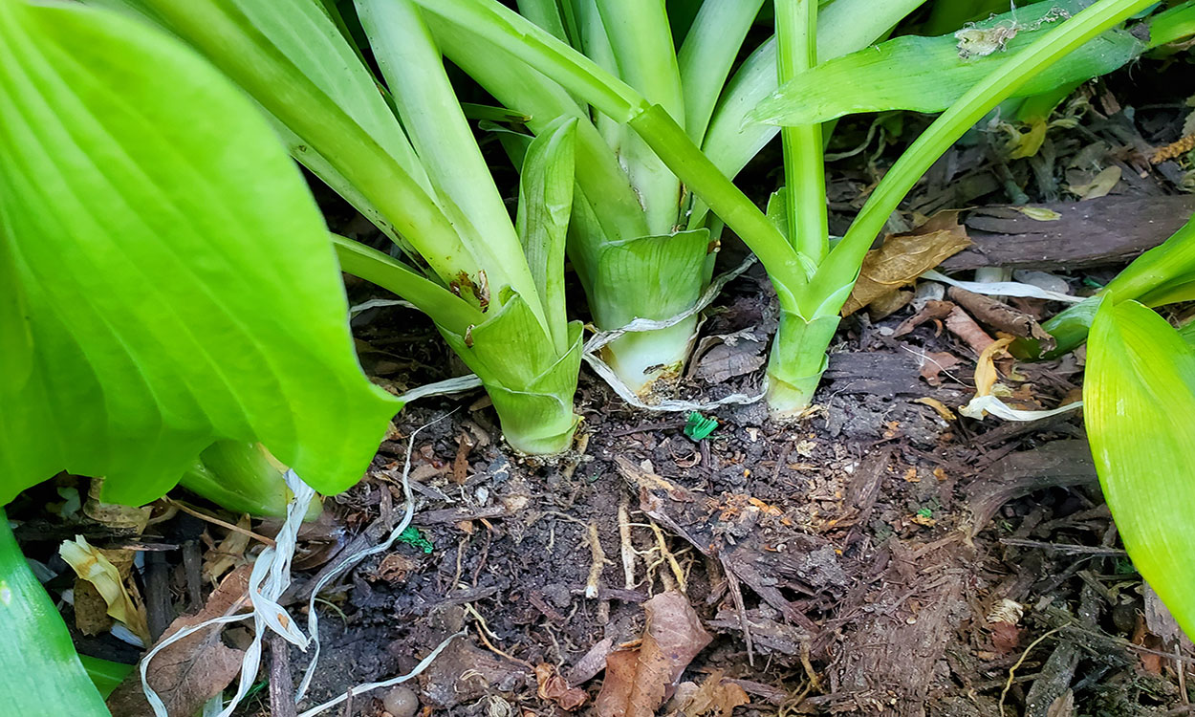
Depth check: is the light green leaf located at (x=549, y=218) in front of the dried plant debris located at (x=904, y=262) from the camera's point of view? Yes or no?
Yes
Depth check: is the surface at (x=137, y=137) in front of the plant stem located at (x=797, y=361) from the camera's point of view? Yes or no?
Yes
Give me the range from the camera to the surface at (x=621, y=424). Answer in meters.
Approx. 0.372 m
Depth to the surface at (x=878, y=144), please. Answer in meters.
Approx. 0.421 m
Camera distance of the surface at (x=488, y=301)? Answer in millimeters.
Approx. 303 mm
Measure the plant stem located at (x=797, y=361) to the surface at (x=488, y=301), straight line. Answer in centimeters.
Approx. 12.9 cm
